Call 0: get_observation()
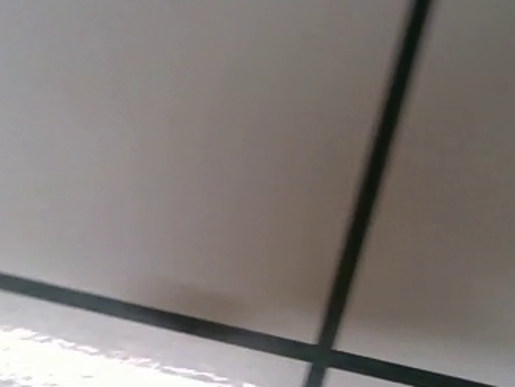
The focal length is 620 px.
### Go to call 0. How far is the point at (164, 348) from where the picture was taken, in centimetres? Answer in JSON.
{"value_cm": 12.5}

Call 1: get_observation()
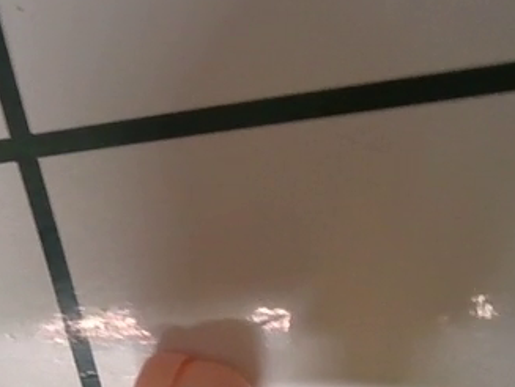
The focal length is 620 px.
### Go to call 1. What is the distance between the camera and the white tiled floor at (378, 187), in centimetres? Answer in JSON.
{"value_cm": 9.5}

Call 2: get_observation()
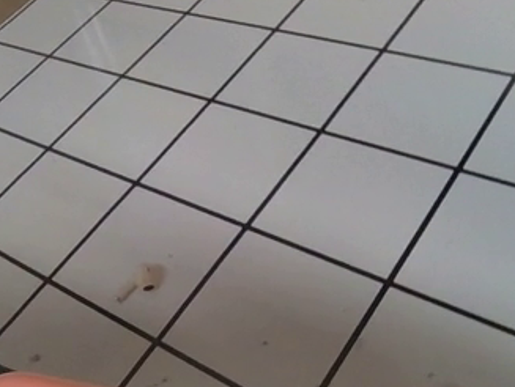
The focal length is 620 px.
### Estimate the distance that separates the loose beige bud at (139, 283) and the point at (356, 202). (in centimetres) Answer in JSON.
{"value_cm": 15.2}

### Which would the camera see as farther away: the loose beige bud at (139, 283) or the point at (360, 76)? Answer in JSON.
{"value": "point at (360, 76)"}

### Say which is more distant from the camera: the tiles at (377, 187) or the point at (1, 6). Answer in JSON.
{"value": "point at (1, 6)"}

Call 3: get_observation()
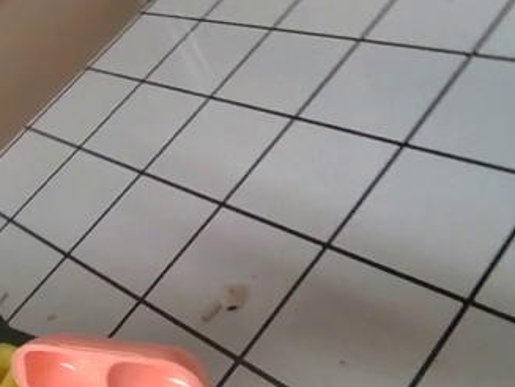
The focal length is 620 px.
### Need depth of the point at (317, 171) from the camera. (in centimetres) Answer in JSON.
{"value_cm": 48.5}

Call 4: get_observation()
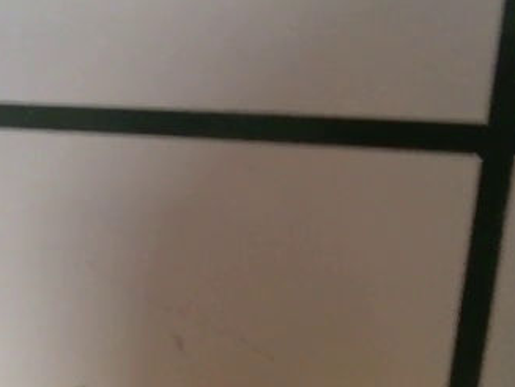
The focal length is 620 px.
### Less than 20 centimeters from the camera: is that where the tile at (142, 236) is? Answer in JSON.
{"value": true}

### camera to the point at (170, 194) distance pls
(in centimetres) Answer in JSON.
{"value_cm": 8.9}

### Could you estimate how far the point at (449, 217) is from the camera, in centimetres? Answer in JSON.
{"value_cm": 8.3}

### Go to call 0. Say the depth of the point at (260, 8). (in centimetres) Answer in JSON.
{"value_cm": 11.3}

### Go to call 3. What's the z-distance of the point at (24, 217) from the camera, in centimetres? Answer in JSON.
{"value_cm": 56.9}

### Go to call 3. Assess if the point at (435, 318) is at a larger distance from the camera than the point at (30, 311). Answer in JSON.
{"value": false}

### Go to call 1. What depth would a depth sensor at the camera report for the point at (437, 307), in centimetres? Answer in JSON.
{"value_cm": 10.0}

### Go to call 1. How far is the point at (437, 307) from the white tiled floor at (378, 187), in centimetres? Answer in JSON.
{"value_cm": 2.2}

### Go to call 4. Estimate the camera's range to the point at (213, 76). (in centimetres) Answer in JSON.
{"value_cm": 8.6}

